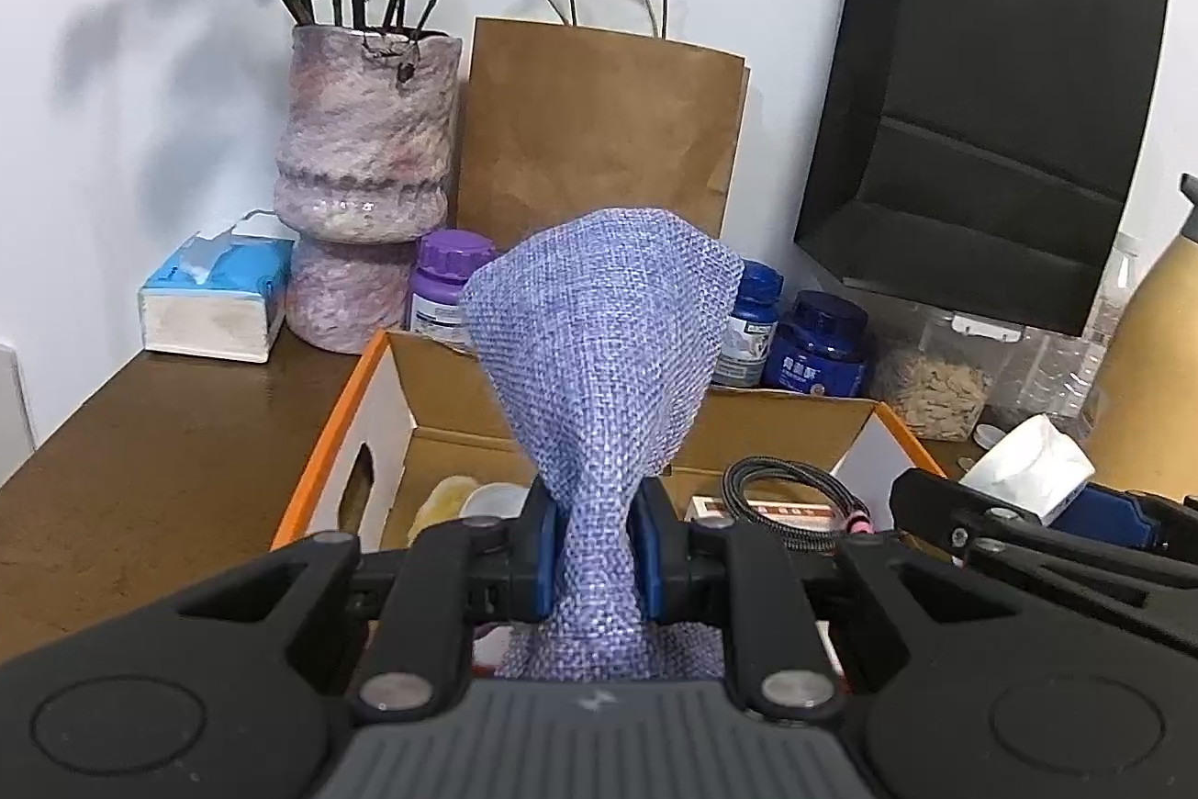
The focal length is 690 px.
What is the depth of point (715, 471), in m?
0.440
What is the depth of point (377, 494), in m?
0.329
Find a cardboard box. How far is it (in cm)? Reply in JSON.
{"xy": [418, 416], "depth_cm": 41.0}
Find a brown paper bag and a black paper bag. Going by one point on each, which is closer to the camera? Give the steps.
Brown paper bag: at (576, 122), depth ≈ 47.4 cm
Black paper bag: at (999, 51), depth ≈ 41.6 cm
Compare the depths: 41.6 < 47.4
Closer: black paper bag
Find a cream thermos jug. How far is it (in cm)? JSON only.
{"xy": [1182, 378], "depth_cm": 33.8}
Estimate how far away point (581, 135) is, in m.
0.476
